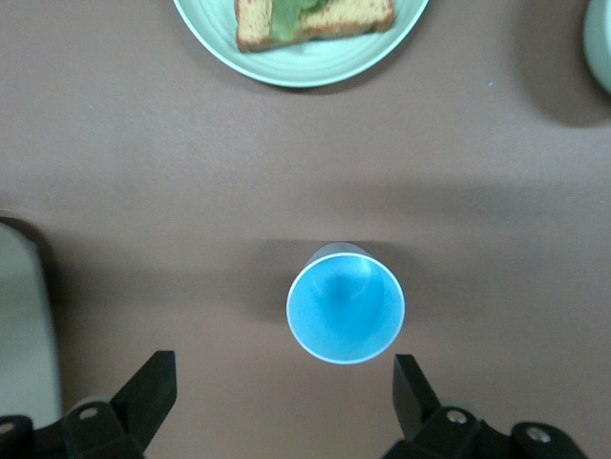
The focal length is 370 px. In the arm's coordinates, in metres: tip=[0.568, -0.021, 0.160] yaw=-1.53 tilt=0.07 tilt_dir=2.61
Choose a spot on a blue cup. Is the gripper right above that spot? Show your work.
Blue cup: pixel (347, 301)
Spot straight below the gripper: (300, 293)
Offset right in the image ≈ 0.037 m
Offset up in the image ≈ -0.022 m
Image right, in the arm's axes = (cos(yaw), sin(yaw)) = (cos(-1.53), sin(-1.53)) = (0.041, -0.999)
Image up, in the arm's axes = (-sin(yaw), cos(yaw)) = (0.999, 0.041)
Move = offset right · image right + offset up · image up = 0.037 · (0.041, -0.999) + (-0.022) · (0.999, 0.041) = (-0.020, -0.038) m
Goal = tip + move = (0.568, -0.021) + (-0.020, -0.038) = (0.548, -0.059) m
Distance to move = √((-0.020)² + (-0.038)²) = 0.043 m
Lined up (within 0.02 m)? 0.043 ≥ 0.02, so no
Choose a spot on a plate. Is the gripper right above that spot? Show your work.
Plate: pixel (317, 62)
Spot straight below the gripper: (300, 293)
Offset right in the image ≈ 0.015 m
Offset up in the image ≈ 0.174 m
Image right, in the arm's axes = (cos(yaw), sin(yaw)) = (cos(-1.53), sin(-1.53)) = (0.041, -0.999)
Image up, in the arm's axes = (-sin(yaw), cos(yaw)) = (0.999, 0.041)
Move = offset right · image right + offset up · image up = 0.015 · (0.041, -0.999) + 0.174 · (0.999, 0.041) = (0.174, -0.008) m
Goal = tip + move = (0.568, -0.021) + (0.174, -0.008) = (0.742, -0.029) m
Distance to move = √(0.174² + (-0.008)²) = 0.174 m
Lined up (within 0.02 m)? 0.174 ≥ 0.02, so no
